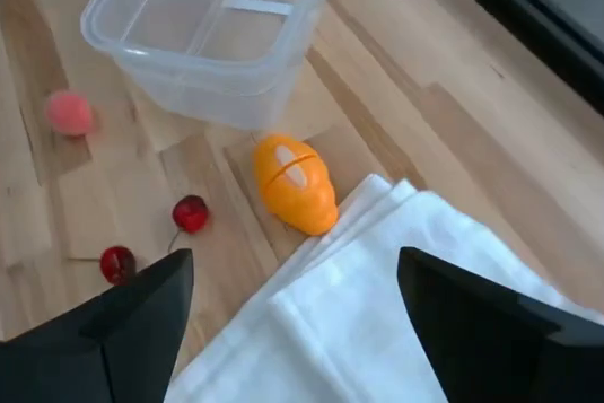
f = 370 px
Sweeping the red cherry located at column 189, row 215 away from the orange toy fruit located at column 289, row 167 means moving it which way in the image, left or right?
left
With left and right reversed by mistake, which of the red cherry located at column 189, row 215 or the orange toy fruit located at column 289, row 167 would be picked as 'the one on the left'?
the orange toy fruit
